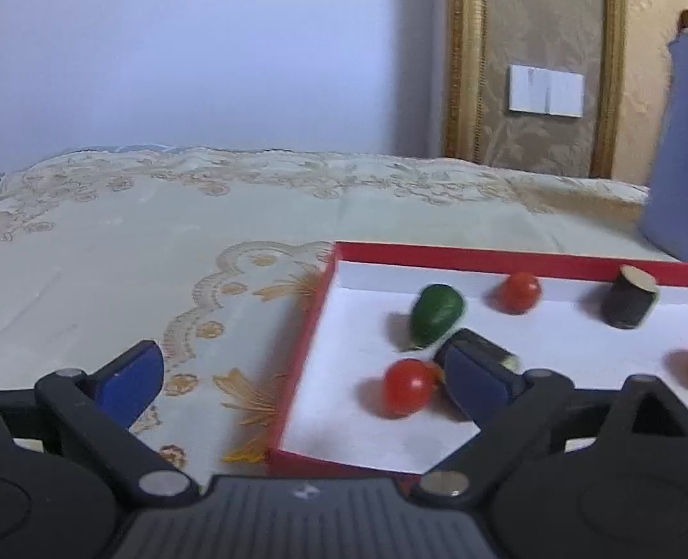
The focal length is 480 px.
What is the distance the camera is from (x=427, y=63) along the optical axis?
2.924 feet

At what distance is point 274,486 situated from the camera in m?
0.065

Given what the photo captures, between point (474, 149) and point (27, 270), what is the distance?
2.611 ft

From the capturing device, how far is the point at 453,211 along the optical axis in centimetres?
48.8

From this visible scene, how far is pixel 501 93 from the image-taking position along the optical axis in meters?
0.848

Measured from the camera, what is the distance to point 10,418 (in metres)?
0.079

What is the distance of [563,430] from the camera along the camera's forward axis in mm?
84

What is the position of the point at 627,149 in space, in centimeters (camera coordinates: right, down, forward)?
(67.2, -28.4, 95.0)

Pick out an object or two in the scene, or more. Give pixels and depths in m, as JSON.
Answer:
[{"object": "bench cloth", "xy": [61, 242], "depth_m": 0.387}]

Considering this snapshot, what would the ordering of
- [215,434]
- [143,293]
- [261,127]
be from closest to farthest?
[215,434] → [143,293] → [261,127]

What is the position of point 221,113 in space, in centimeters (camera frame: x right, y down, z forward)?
(-24.6, -33.4, 90.4)

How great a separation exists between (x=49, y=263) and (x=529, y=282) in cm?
37.5

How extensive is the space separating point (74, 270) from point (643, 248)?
1.750 feet

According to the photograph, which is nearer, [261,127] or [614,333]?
[614,333]

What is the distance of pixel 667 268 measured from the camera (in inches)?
12.23

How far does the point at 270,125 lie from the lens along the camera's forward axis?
92.7 cm

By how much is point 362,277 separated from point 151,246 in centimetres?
18.9

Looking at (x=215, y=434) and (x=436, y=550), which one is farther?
(x=215, y=434)
